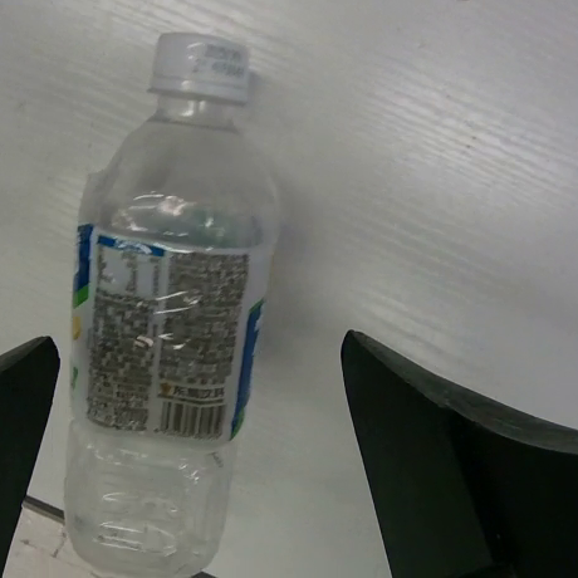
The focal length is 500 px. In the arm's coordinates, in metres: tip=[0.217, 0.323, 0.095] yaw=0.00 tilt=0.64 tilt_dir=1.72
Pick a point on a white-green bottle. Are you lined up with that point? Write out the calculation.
White-green bottle: at (147, 302)
Going straight down, the gripper lands at: (200, 339)
Offset right in the image ≈ -0.015 m
Offset up in the image ≈ 0.012 m
Image right, in the arm's axes = (cos(yaw), sin(yaw)) = (cos(0.00), sin(0.00)) = (1.000, 0.000)
Image up, in the arm's axes = (-sin(yaw), cos(yaw)) = (0.000, 1.000)
Move = offset right * image right + offset up * image up = -0.015 * (1.000, 0.000) + 0.012 * (0.000, 1.000) = (-0.015, 0.012) m
Goal = tip + move = (0.217, 0.323) + (-0.015, 0.012) = (0.202, 0.335) m
Distance to move = sqrt((-0.015)^2 + 0.012^2) = 0.019 m
Lined up (within 0.02 m)? 0.019 < 0.02, so yes
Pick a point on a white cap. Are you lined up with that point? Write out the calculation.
White cap: at (195, 63)
Going straight down, the gripper lands at: (200, 339)
Offset right in the image ≈ -0.008 m
Offset up in the image ≈ 0.088 m
Image right, in the arm's axes = (cos(yaw), sin(yaw)) = (cos(0.00), sin(0.00)) = (1.000, 0.000)
Image up, in the arm's axes = (-sin(yaw), cos(yaw)) = (0.000, 1.000)
Move = offset right * image right + offset up * image up = -0.008 * (1.000, 0.000) + 0.088 * (0.000, 1.000) = (-0.008, 0.088) m
Goal = tip + move = (0.217, 0.323) + (-0.008, 0.088) = (0.209, 0.411) m
Distance to move = sqrt((-0.008)^2 + 0.088^2) = 0.088 m
Lined up (within 0.02 m)? 0.088 >= 0.02, so no
